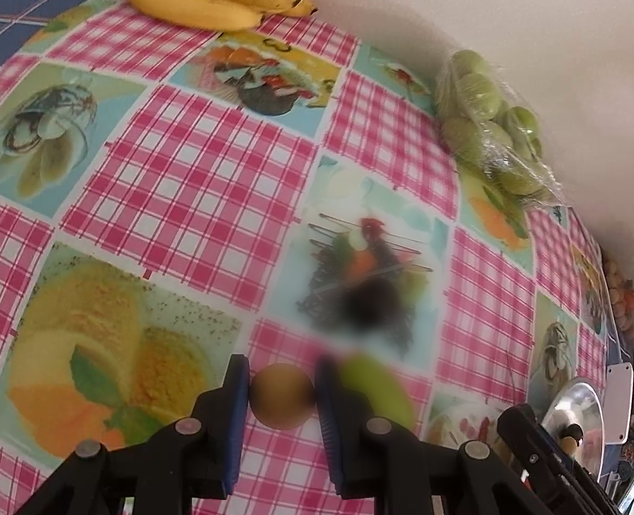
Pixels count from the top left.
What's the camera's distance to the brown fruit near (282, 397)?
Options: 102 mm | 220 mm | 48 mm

102 mm

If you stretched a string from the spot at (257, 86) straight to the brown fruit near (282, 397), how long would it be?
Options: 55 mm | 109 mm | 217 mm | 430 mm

217 mm

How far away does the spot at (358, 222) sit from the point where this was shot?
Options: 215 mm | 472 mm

215 mm

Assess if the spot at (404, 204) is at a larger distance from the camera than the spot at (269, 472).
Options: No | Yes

Yes

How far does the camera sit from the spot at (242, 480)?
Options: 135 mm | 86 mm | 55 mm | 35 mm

135 mm

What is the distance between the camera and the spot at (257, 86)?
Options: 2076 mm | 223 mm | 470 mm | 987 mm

223 mm

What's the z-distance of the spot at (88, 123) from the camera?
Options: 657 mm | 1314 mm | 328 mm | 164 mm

164 mm

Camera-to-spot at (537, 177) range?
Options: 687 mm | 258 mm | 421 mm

258 mm

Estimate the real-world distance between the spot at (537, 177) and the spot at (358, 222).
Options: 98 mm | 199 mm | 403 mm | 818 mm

199 mm

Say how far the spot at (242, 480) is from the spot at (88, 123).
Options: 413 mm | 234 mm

234 mm

